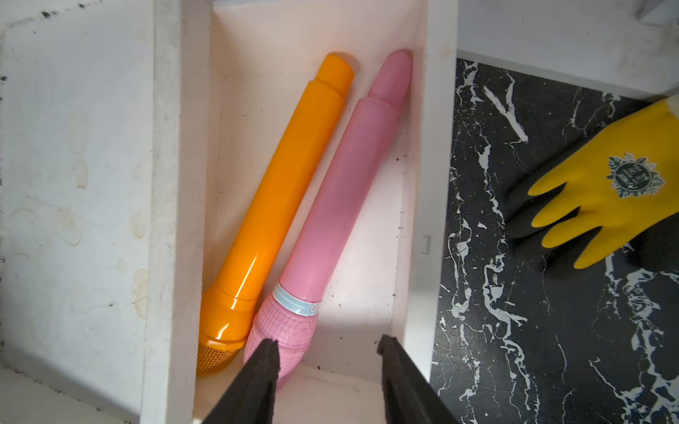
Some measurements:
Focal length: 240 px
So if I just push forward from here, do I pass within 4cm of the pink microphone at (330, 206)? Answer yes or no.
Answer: yes
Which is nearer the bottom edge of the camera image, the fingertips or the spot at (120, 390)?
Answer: the spot at (120, 390)
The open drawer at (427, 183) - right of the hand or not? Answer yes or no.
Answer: yes
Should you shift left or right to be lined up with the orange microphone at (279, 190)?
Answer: left
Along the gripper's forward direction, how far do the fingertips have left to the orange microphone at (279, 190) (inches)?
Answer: 4in
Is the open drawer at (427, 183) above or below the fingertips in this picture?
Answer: above
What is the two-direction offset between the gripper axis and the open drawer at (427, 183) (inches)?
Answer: 2in right / 2in up
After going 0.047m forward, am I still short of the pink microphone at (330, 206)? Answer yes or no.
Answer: yes
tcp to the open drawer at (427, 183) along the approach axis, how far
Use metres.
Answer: 0.04m
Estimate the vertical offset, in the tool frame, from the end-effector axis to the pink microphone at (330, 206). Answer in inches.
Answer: 1in up
